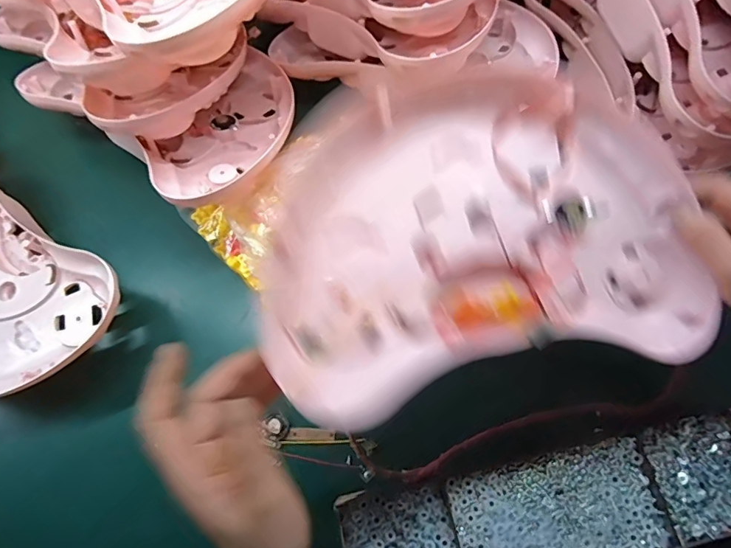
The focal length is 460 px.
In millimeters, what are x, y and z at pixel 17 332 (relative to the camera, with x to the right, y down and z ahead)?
(-354, 60, 466)

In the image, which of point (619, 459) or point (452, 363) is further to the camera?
point (619, 459)

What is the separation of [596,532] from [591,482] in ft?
0.135

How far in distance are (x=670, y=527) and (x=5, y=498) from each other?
62.9 cm

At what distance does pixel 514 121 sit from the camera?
0.363m

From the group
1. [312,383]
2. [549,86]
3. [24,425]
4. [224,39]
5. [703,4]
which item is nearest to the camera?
[312,383]

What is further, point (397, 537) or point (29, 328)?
point (29, 328)

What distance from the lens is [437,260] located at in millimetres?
340

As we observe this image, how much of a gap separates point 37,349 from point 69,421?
11.5cm

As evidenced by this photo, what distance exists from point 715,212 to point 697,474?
0.782 feet

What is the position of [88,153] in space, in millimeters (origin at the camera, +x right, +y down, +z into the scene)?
(-379, -164, 640)

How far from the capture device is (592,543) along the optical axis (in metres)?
0.385

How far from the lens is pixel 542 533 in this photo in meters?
0.387

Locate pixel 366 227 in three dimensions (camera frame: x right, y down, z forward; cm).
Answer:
(0.1, -3.3, 33.1)

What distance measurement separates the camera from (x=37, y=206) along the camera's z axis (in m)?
0.581

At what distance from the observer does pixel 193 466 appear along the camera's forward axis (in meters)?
0.250

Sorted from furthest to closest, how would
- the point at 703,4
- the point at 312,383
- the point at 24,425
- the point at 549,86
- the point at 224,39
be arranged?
the point at 24,425
the point at 703,4
the point at 224,39
the point at 549,86
the point at 312,383

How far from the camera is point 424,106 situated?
328 mm

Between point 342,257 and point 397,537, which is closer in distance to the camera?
point 342,257

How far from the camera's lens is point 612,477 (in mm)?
402

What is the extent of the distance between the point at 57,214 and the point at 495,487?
1.946ft

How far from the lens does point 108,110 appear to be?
472 millimetres

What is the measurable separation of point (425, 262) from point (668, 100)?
28.6 cm
